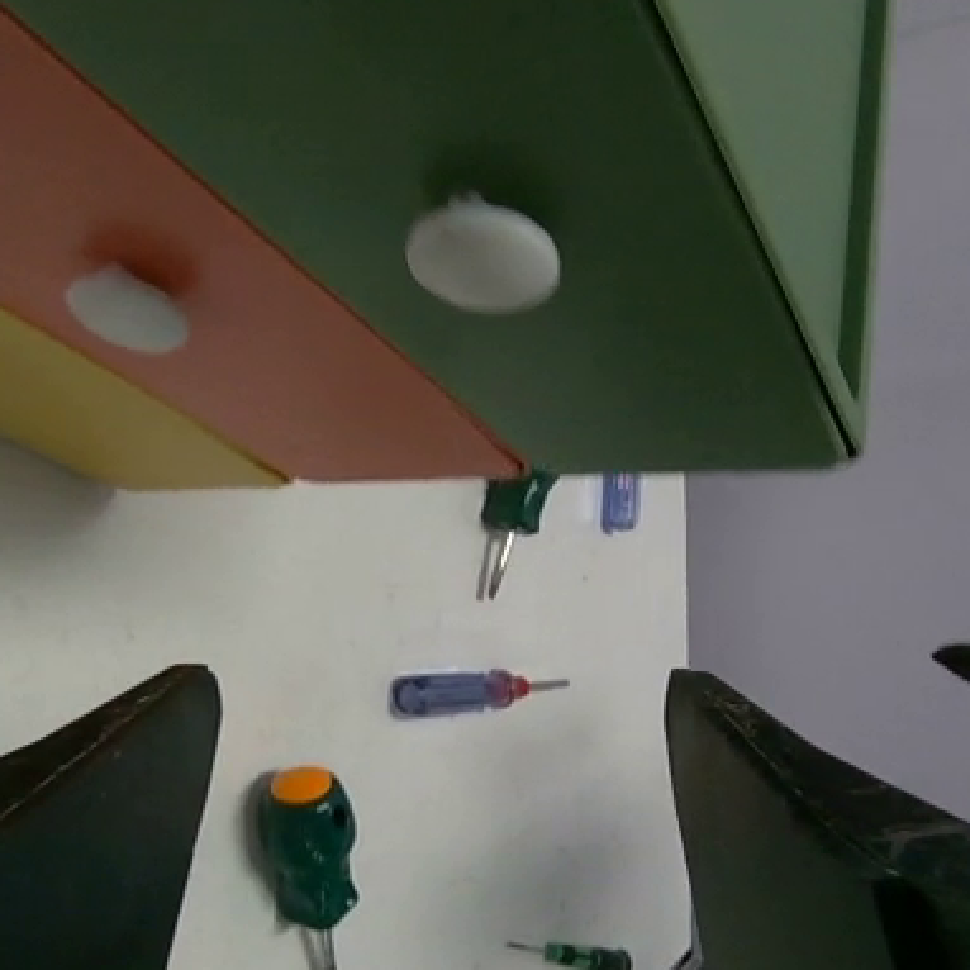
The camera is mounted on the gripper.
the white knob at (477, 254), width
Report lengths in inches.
Roughly 0.9 in.
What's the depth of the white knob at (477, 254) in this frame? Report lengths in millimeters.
Around 140 mm.
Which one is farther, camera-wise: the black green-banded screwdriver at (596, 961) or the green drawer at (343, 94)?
The black green-banded screwdriver, I'd say.
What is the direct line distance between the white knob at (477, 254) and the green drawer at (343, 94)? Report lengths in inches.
~1.1 in
